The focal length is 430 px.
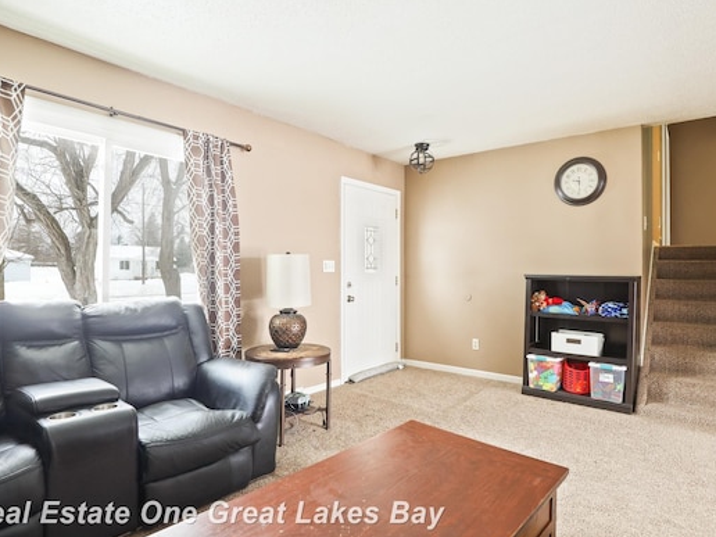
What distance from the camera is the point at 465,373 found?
15.7ft

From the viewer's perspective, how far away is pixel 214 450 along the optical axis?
2114 mm

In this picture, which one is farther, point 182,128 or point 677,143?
point 677,143

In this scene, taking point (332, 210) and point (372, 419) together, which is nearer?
point (372, 419)

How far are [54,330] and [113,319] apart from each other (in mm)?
291

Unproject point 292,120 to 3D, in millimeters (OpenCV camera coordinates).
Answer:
(-567, -1288, 3787)

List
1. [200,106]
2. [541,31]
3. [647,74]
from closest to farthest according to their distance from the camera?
[541,31] < [647,74] < [200,106]

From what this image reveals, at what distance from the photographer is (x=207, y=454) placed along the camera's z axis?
209 centimetres

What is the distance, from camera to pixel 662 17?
2.11 m

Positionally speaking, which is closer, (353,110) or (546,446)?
(546,446)

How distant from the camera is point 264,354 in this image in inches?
120

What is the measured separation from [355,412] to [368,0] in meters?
2.87

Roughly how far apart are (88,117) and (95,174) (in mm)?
341

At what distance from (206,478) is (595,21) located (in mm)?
2987

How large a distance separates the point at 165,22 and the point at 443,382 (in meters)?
3.79

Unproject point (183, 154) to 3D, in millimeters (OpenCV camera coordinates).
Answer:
(-1229, -806, 3120)

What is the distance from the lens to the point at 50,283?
8.65ft

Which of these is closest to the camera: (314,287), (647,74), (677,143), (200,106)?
(647,74)

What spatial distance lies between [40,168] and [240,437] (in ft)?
6.39

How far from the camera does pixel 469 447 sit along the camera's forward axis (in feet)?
5.92

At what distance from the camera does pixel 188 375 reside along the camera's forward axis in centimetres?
273

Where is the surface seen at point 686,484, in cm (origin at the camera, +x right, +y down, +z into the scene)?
(180, 119, 232)

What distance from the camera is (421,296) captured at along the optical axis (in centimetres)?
521
